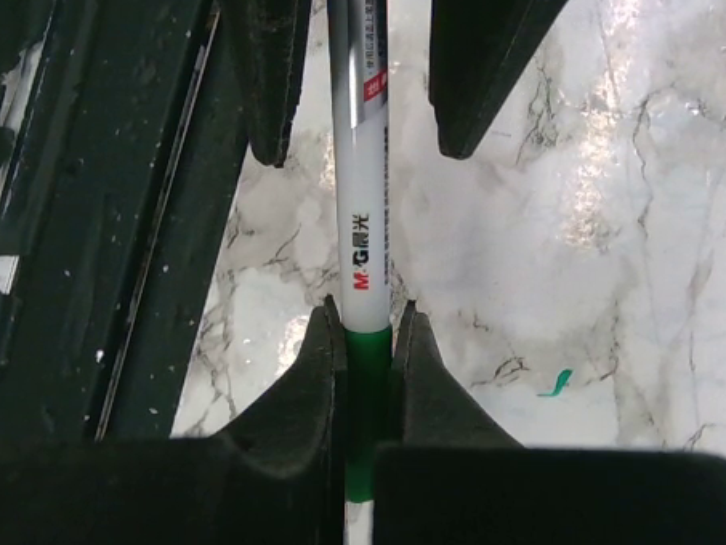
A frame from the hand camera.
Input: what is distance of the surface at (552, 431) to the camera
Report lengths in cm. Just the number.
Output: 23.5
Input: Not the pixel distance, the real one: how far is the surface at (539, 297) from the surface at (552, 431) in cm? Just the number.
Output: 5.1
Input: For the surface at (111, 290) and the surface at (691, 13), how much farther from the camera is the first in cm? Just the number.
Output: 3.9
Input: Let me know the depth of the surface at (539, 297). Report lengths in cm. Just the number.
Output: 23.6
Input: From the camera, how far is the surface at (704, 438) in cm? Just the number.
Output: 22.6
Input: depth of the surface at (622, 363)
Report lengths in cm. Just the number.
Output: 23.1
